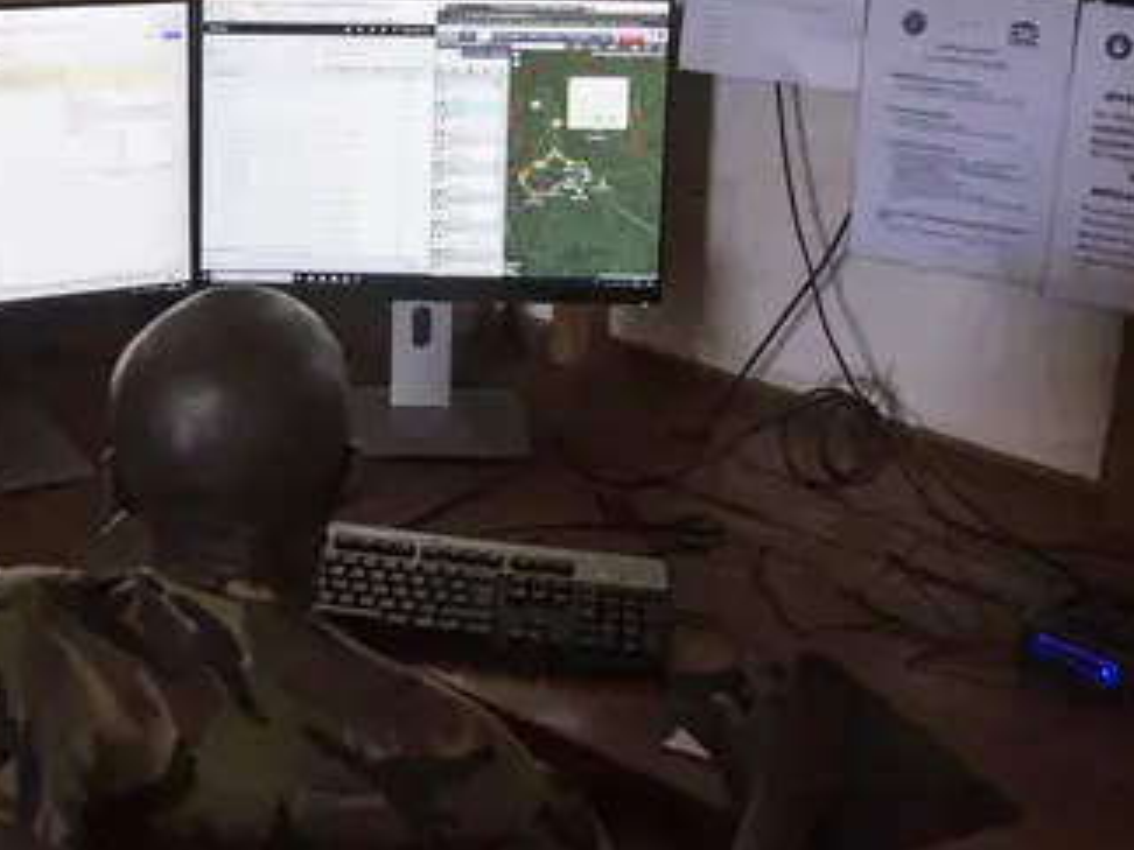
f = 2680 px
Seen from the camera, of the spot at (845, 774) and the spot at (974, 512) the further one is the spot at (974, 512).
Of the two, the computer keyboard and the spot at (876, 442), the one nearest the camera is the computer keyboard.
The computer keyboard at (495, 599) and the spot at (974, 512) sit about 1.9 ft from each other.
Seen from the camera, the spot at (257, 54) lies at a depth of 9.2 ft.
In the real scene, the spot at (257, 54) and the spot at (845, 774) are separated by 3.1 ft, point to point.
